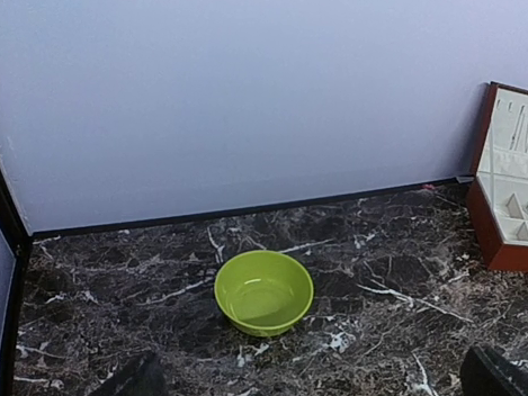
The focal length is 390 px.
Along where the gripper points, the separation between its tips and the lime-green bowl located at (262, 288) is 304mm.
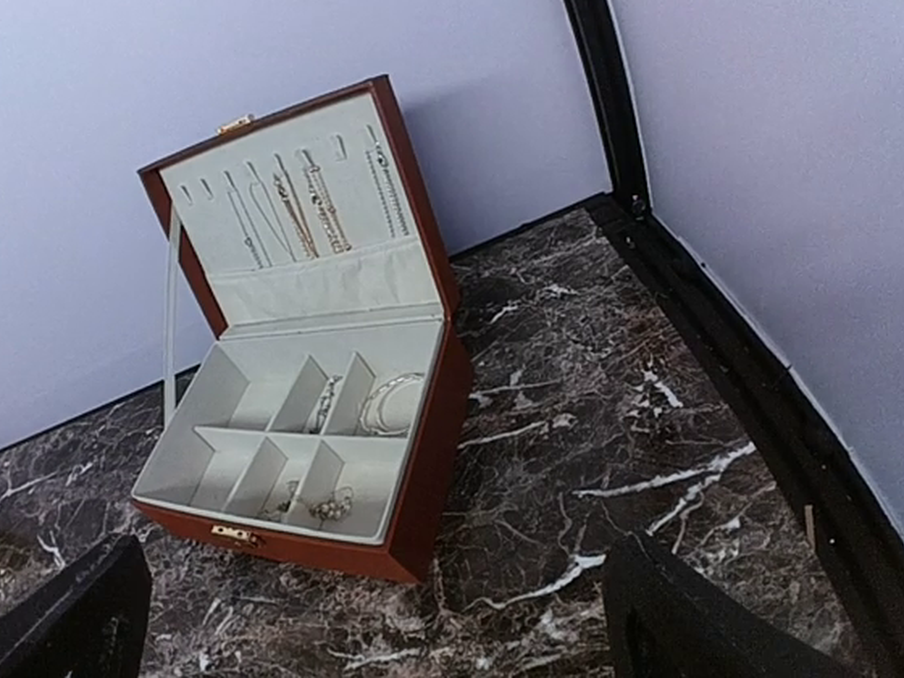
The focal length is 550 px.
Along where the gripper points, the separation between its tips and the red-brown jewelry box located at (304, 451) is 250mm.
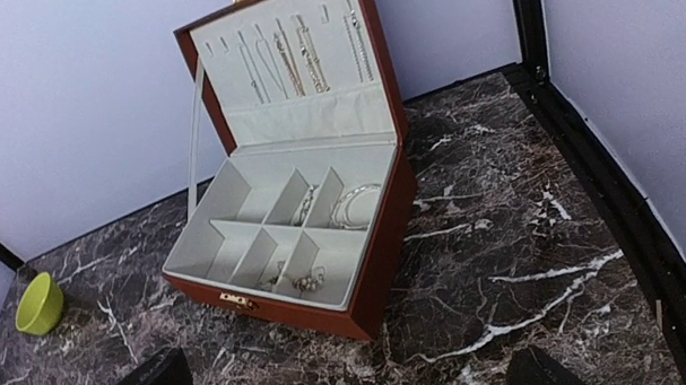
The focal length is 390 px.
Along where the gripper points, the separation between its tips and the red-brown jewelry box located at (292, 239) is 261mm.
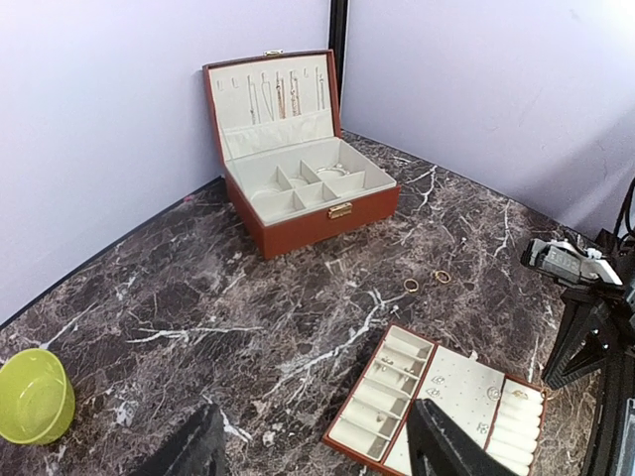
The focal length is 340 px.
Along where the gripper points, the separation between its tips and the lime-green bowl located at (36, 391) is 120mm.
